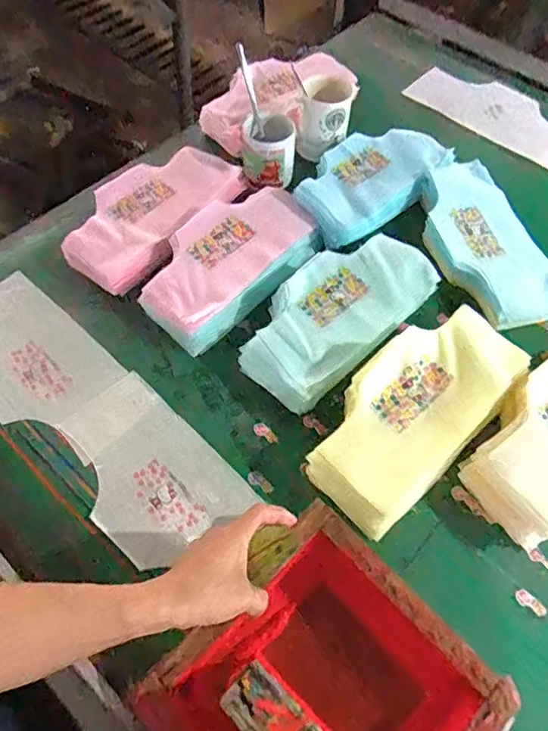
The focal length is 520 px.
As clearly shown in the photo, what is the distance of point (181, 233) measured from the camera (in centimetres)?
76.6

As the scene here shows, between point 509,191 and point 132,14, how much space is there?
2142 mm

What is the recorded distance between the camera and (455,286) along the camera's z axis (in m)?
0.77

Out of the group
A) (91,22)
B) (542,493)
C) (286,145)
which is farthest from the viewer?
(91,22)

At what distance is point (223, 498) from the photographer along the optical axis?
61.5 cm

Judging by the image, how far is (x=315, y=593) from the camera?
0.55 metres

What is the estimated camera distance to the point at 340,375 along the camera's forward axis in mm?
669

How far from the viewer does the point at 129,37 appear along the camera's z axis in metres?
2.36

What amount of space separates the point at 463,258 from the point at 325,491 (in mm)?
411

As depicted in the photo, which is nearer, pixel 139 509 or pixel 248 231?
pixel 139 509

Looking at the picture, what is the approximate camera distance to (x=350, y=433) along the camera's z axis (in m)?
0.61

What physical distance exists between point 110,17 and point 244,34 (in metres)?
0.62

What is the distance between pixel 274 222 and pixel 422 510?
45.1cm

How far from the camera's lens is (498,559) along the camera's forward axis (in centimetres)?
59.6

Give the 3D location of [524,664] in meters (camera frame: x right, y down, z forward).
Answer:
(0.267, 0.319, 0.558)

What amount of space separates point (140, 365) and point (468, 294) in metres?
0.48

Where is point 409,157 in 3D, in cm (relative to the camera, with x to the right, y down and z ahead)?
(22.0, -33.7, 85.0)

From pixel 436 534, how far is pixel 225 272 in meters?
0.44

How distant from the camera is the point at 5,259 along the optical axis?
78.1 centimetres

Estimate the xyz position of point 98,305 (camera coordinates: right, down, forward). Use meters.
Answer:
(-0.252, -0.086, 0.752)

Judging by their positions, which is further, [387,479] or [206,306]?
[206,306]

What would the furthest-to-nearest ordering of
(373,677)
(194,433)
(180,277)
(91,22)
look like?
(91,22)
(180,277)
(194,433)
(373,677)

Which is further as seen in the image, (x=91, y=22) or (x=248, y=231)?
(x=91, y=22)
